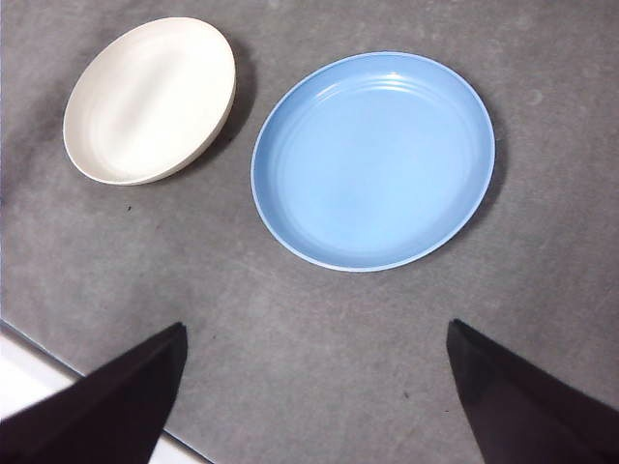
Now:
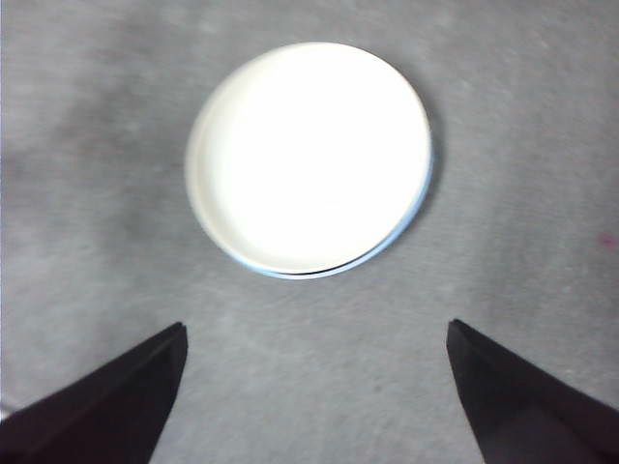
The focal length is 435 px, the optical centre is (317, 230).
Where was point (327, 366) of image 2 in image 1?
[356, 363]
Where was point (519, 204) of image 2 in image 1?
[582, 227]
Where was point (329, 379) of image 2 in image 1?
[356, 376]
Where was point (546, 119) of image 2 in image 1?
out of view
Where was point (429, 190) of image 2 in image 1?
[486, 200]
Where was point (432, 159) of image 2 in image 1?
[494, 167]
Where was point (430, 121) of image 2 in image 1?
[497, 128]
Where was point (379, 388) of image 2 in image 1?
[407, 393]
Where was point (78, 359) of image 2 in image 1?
[111, 316]
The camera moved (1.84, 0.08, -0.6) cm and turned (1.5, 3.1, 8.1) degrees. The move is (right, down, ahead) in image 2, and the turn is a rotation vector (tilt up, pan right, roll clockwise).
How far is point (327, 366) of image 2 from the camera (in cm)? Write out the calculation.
In image 1: (356, 363)
Lens distortion: small
With the camera's turn undone = (356, 363) rotated by (-1.5, -3.1, -8.1) degrees = (352, 370)
Disparity in x = 352 - 327 = 25 px
Pixels from centre = 352 - 317 = 35 px
Depth = (focal length × move right - pixels from centre × move ahead) / disparity = (435 × 1.84 - 35 × (-0.6)) / 25 = (800.4 - (-21)) / 25 = 821.4 / 25 = 32.9 cm
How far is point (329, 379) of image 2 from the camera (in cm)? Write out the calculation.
In image 1: (356, 376)
Lens distortion: small
With the camera's turn undone = (356, 376) rotated by (-1.5, -3.1, -8.1) degrees = (354, 383)
Disparity in x = 354 - 329 = 25 px
Pixels from centre = 354 - 317 = 37 px
Depth = (focal length × move right - pixels from centre × move ahead) / disparity = (435 × 1.84 - 37 × (-0.6)) / 25 = (800.4 - (-22.2)) / 25 = 822.6 / 25 = 32.9 cm
